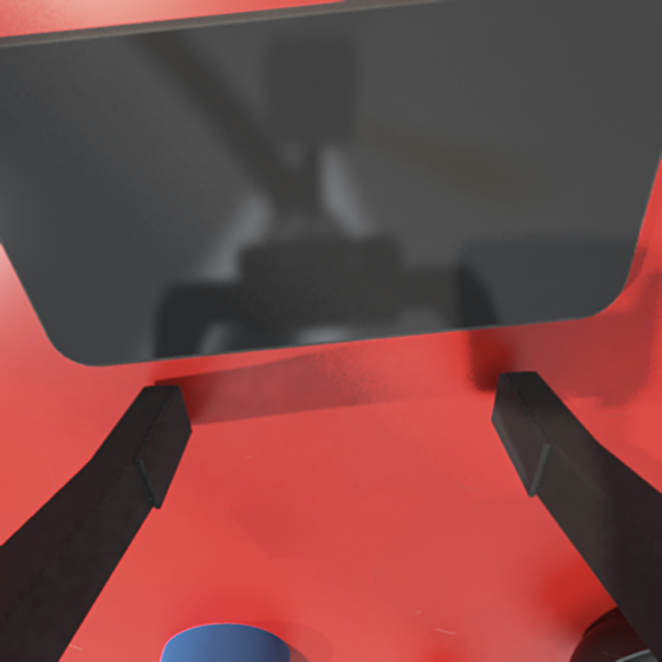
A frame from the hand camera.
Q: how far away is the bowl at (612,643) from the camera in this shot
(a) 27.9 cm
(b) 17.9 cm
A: b
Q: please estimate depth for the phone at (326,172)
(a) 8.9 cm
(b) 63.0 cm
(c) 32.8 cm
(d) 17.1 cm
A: a
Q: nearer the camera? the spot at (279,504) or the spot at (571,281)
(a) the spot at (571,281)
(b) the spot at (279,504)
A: a
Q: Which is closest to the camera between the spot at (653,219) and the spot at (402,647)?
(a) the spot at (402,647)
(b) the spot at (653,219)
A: b
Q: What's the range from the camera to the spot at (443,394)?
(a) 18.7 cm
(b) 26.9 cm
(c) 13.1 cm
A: c
